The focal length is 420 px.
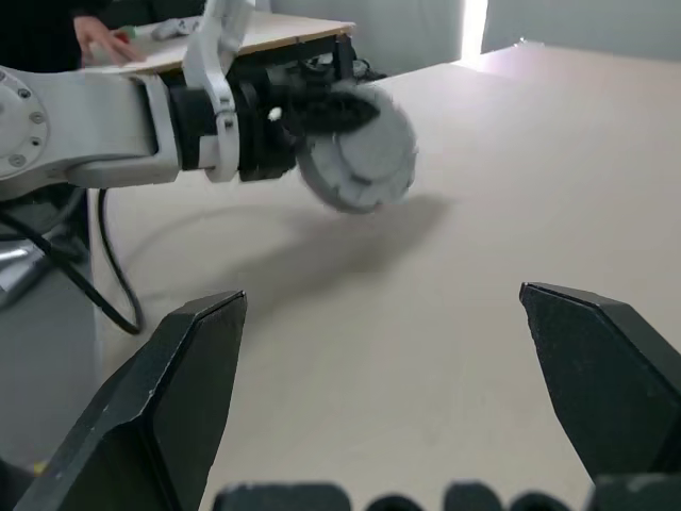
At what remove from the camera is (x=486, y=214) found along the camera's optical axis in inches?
13.90

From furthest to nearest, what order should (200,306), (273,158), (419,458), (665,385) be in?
1. (273,158)
2. (419,458)
3. (200,306)
4. (665,385)

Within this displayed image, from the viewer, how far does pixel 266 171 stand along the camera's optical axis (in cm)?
26.4

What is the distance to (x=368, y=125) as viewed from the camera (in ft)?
0.90

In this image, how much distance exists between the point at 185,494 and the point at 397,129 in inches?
10.28

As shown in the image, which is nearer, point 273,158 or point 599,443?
point 599,443

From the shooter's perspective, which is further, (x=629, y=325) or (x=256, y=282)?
(x=256, y=282)

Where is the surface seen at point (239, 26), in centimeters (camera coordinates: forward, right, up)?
(25.2, -5.8, 13.8)

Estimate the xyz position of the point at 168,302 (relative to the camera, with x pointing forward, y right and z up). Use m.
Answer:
(0.302, -0.121, -0.035)

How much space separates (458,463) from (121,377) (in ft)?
0.54

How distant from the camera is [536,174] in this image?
403 millimetres

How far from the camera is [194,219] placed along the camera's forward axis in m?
0.40

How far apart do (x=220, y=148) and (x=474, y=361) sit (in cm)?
18.5

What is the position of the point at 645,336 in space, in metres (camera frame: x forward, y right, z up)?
(0.069, 0.051, -0.014)

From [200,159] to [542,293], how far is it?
0.20 meters

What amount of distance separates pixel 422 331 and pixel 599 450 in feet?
0.58

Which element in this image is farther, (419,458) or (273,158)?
(273,158)

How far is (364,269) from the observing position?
0.31 meters

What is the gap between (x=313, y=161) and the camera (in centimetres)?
26.3

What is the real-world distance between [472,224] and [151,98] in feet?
0.82

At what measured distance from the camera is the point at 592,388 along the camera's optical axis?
2.99 inches

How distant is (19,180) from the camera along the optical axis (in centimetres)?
18.8

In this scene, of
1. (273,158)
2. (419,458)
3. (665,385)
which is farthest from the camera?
(273,158)
